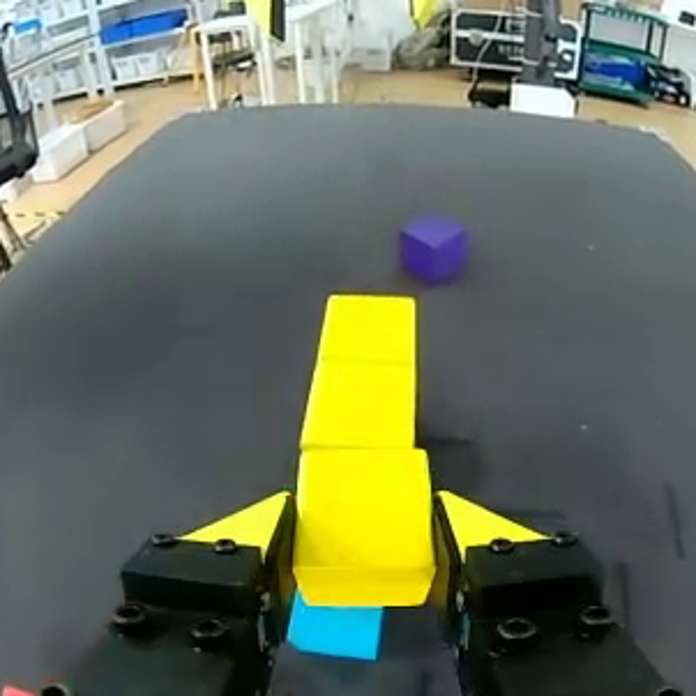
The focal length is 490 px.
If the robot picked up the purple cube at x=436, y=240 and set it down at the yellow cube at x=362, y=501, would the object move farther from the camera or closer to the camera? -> Closer
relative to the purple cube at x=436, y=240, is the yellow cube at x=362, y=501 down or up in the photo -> Down
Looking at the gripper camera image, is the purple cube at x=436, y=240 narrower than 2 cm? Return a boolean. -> False
